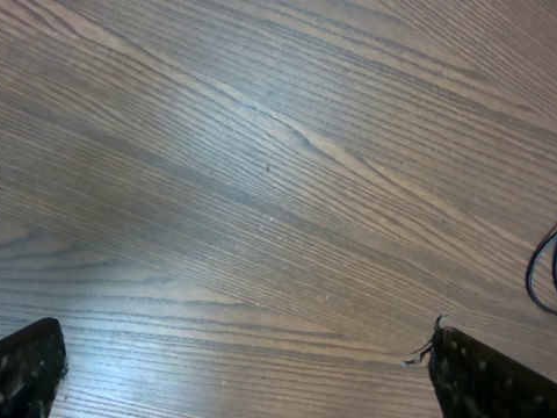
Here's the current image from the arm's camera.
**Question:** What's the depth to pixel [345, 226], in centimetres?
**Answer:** 35.7 centimetres

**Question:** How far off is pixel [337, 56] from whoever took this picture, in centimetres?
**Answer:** 32.3 centimetres

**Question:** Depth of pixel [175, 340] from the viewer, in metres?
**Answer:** 0.330 metres

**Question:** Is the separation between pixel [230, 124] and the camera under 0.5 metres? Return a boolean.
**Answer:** true

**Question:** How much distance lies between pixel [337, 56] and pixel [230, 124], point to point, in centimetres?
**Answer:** 10.9 centimetres

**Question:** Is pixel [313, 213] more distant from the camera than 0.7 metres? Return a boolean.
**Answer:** false

